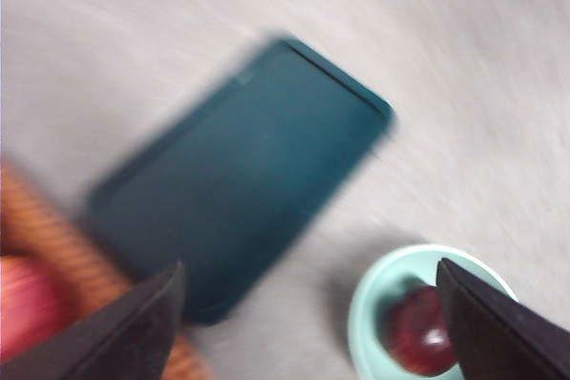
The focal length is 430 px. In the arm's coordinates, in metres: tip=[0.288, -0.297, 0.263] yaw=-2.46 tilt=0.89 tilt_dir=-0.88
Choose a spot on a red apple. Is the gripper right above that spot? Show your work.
Red apple: at (416, 334)
Going straight down, the gripper lands at: (319, 367)
Gap right in the image ≈ 0.065 m
Gap up in the image ≈ 0.013 m
Image right, in the arm's axes = (cos(yaw), sin(yaw)) = (cos(-2.46), sin(-2.46)) = (-0.777, -0.630)
Image up, in the arm's axes = (-sin(yaw), cos(yaw)) = (0.630, -0.777)
Move = gap right * image right + gap up * image up = 0.065 * (-0.777, -0.630) + 0.013 * (0.630, -0.777) = (-0.042, -0.051) m
New position = tip + move = (0.288, -0.297) + (-0.042, -0.051) = (0.246, -0.348) m
Length of the move = sqrt((-0.042)^2 + (-0.051)^2) = 0.066 m
Lined up (within 0.02 m)? 0.066 >= 0.02, so no
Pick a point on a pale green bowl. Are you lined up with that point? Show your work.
Pale green bowl: at (408, 265)
Going straight down, the gripper lands at: (319, 367)
Gap right in the image ≈ 0.073 m
Gap up in the image ≈ 0.074 m
Image right, in the arm's axes = (cos(yaw), sin(yaw)) = (cos(-2.46), sin(-2.46)) = (-0.777, -0.630)
Image up, in the arm's axes = (-sin(yaw), cos(yaw)) = (0.630, -0.777)
Move = gap right * image right + gap up * image up = 0.073 * (-0.777, -0.630) + 0.074 * (0.630, -0.777) = (-0.010, -0.103) m
New position = tip + move = (0.288, -0.297) + (-0.010, -0.103) = (0.278, -0.400) m
Length of the move = sqrt((-0.010)^2 + (-0.103)^2) = 0.103 m
Lined up (within 0.02 m)? 0.103 >= 0.02, so no
